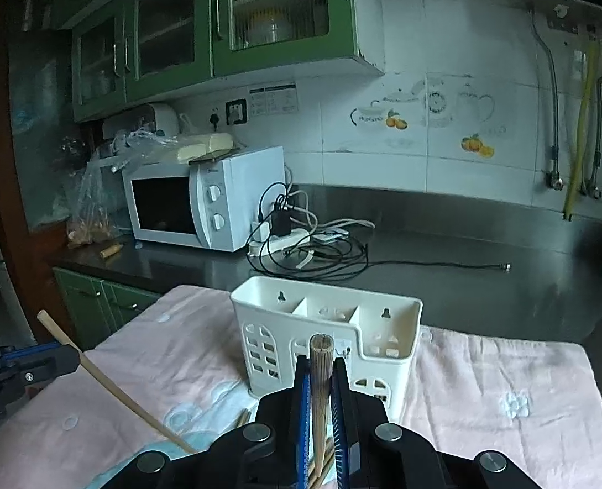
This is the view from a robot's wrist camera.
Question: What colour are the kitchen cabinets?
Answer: green

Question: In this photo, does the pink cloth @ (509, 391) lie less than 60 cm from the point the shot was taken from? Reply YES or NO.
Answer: YES

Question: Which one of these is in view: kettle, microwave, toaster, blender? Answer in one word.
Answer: microwave

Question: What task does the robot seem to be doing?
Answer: picking up wooden sticks

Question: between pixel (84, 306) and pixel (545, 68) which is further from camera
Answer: pixel (84, 306)

